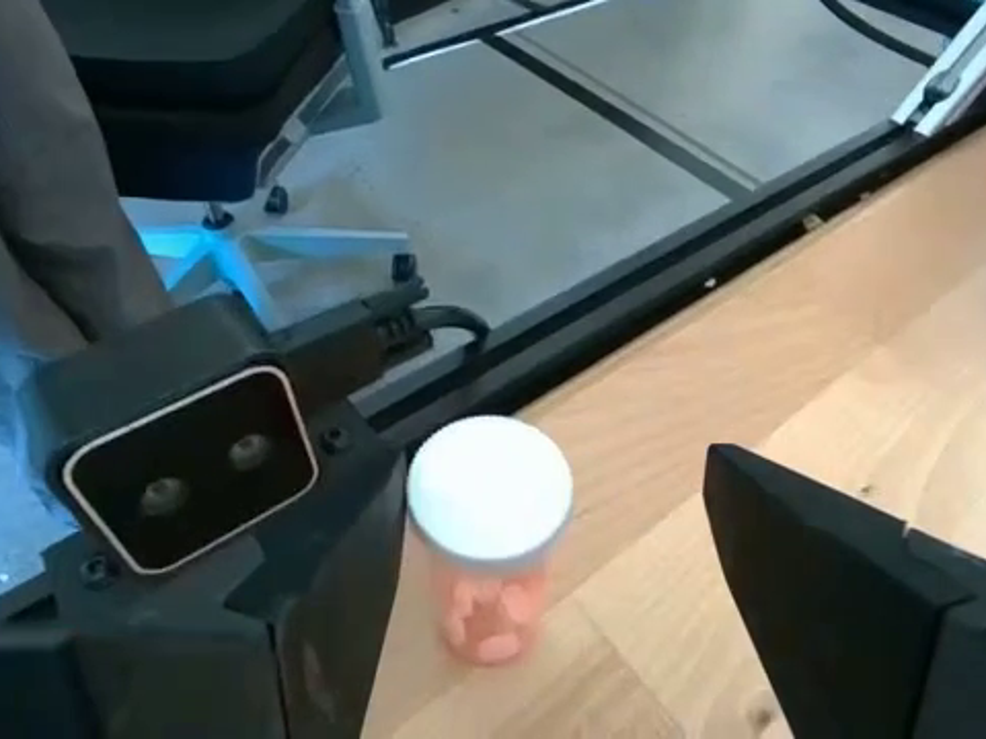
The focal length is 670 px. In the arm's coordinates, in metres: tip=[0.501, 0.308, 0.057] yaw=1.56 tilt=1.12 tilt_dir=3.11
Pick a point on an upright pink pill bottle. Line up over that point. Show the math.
Upright pink pill bottle: at (489, 538)
Spot straight below the gripper: (567, 477)
Gap right in the picture ≈ -0.012 m
Gap up in the picture ≈ -0.011 m
Picture right, in the arm's axes = (cos(yaw), sin(yaw)) = (cos(1.56), sin(1.56)) = (0.011, 1.000)
Picture up, in the arm's axes = (-sin(yaw), cos(yaw)) = (-1.000, 0.011)
Move = gap right × picture right + gap up × picture up = -0.012 × (0.011, 1.000) + (-0.011) × (-1.000, 0.011) = (0.011, -0.012) m
Goal = tip + move = (0.501, 0.308) + (0.011, -0.012) = (0.512, 0.296) m
Distance to move = √(0.011² + (-0.012)²) = 0.016 m
Lined up to begin with (within 0.02 m)? 0.016 < 0.02, so yes
